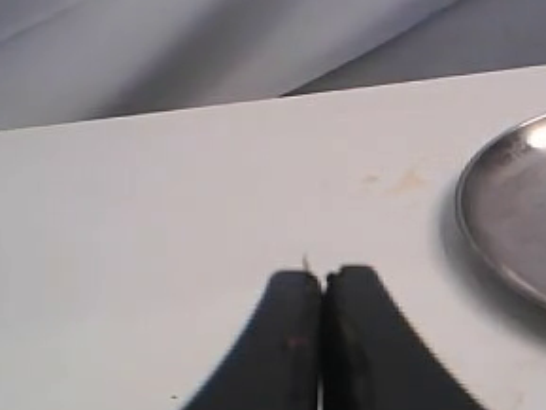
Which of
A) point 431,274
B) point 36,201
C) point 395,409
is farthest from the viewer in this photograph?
point 36,201

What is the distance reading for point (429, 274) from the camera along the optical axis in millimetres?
459

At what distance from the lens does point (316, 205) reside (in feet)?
1.767

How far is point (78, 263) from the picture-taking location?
52.0cm

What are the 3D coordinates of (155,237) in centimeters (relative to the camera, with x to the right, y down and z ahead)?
(-6.6, 1.8, 53.3)

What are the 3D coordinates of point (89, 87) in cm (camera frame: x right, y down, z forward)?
(-18.3, -11.7, 93.1)

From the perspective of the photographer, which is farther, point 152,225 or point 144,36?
point 144,36

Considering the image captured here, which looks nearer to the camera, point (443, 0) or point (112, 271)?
point (112, 271)

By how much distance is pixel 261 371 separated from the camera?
0.299 feet

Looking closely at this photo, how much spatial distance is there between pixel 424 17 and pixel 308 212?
0.516 metres

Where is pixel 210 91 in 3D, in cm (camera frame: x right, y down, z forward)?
(-6.6, -11.9, 97.5)

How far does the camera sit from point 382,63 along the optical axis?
1.004 meters

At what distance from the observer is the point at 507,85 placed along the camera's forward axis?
645mm

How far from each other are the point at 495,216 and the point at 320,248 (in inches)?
3.69

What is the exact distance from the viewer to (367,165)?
0.570 metres

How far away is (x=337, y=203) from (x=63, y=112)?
47.5cm

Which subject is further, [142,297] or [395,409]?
[142,297]

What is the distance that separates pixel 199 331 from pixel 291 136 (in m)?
0.208

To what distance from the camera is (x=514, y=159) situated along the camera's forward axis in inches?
20.78

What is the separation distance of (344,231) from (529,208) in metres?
0.099

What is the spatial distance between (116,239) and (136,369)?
0.121 m

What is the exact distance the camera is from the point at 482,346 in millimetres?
408

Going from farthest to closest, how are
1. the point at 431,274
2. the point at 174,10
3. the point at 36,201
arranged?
the point at 174,10 > the point at 36,201 > the point at 431,274
